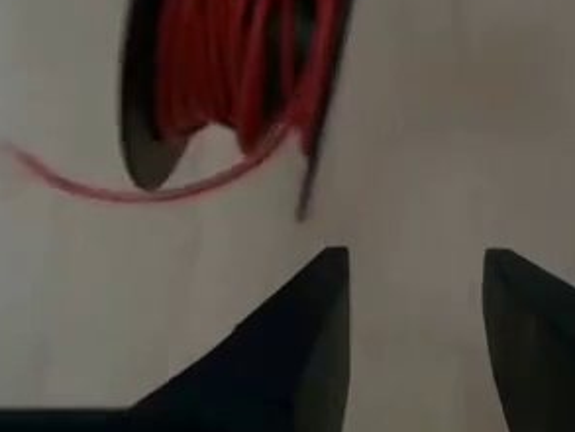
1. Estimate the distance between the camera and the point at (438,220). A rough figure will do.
198 millimetres
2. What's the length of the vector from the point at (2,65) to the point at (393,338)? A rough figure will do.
171 millimetres
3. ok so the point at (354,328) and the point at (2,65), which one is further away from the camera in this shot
the point at (2,65)
